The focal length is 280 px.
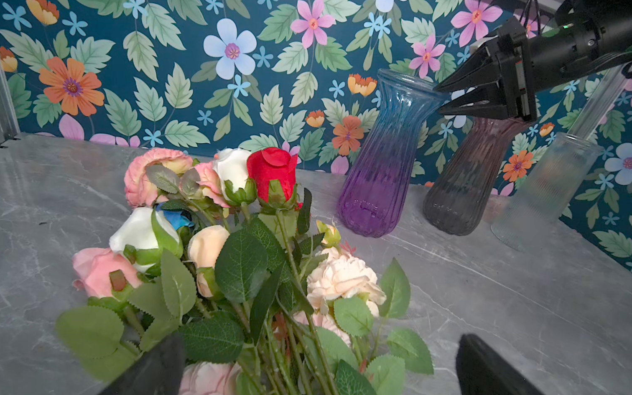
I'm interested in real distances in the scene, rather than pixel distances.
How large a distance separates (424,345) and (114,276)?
0.264m

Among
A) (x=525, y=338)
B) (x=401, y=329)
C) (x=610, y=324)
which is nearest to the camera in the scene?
(x=401, y=329)

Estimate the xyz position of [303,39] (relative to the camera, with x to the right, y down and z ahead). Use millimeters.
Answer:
(-23, -265, 498)

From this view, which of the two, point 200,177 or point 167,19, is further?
point 167,19

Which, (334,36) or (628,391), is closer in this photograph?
(628,391)

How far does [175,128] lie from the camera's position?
21.01 inches

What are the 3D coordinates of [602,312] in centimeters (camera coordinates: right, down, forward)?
(45.0, 16.8, 42.9)

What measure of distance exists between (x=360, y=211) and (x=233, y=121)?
0.302 m

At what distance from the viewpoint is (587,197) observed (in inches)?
27.02

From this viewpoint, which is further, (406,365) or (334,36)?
(334,36)

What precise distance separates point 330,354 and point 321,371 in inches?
0.54

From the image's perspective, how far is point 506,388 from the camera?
2.79 inches

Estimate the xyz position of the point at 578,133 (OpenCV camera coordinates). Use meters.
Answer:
(0.670, -0.154, 0.693)

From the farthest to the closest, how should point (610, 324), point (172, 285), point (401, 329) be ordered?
point (610, 324), point (401, 329), point (172, 285)

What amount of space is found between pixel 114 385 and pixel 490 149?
1.689 ft

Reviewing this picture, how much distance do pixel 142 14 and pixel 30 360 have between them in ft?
1.462

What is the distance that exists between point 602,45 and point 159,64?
58.6 centimetres

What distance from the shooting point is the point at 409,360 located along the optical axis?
235 mm

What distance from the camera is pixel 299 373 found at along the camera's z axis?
0.215m

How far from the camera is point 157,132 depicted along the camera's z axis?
0.531 metres

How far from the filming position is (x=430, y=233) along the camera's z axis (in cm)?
50.0

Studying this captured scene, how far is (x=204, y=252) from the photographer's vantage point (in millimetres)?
253

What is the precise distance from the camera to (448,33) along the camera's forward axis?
0.536 m
